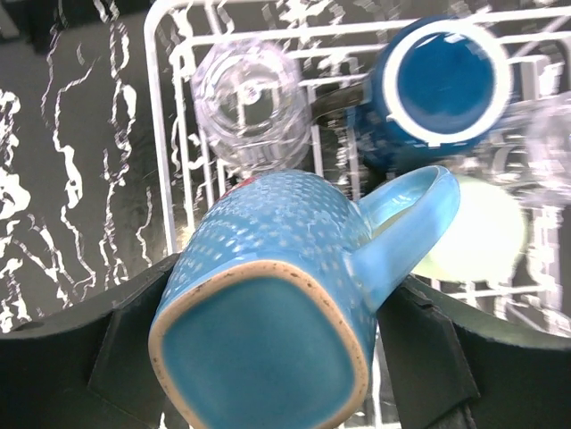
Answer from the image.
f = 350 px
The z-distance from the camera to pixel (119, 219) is 302 mm.
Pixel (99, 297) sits 94 mm from the camera.
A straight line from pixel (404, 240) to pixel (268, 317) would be 47 mm long.
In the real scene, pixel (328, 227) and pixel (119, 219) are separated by 259 mm, point to point.
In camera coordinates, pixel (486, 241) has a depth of 181 mm.
